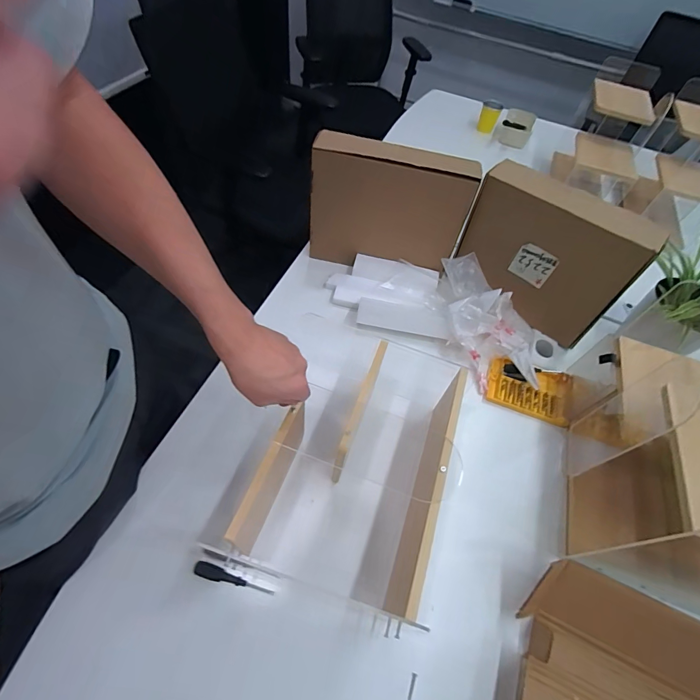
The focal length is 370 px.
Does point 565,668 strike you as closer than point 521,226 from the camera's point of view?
Yes

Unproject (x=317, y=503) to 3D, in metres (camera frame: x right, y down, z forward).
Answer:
(-0.051, 0.241, 0.589)

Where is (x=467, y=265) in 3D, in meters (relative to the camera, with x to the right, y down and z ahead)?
(0.259, -0.186, 0.826)

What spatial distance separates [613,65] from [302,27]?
160.0 cm

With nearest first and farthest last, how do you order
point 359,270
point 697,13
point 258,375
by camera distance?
point 258,375
point 359,270
point 697,13

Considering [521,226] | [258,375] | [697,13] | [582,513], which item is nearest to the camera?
[258,375]

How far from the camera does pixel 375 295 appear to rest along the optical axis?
0.801 metres

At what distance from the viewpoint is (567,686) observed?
19.07 inches

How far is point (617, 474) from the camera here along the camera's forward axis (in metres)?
0.628

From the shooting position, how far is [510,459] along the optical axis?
663mm

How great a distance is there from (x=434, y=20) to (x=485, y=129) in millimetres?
1460

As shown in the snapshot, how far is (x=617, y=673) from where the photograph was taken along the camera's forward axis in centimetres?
49.0

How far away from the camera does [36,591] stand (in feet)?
1.503

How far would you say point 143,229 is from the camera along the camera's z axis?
32.6cm

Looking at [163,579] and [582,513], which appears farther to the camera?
[582,513]

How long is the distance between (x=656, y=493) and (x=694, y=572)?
0.352ft

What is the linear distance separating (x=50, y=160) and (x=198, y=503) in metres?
0.453

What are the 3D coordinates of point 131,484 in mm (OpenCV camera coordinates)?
(-315, 194, 540)

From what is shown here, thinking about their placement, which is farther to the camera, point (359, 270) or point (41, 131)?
point (359, 270)

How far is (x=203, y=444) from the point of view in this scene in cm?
60.4

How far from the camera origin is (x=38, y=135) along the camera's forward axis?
0.282m

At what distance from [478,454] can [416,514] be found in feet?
0.553

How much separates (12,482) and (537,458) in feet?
2.317
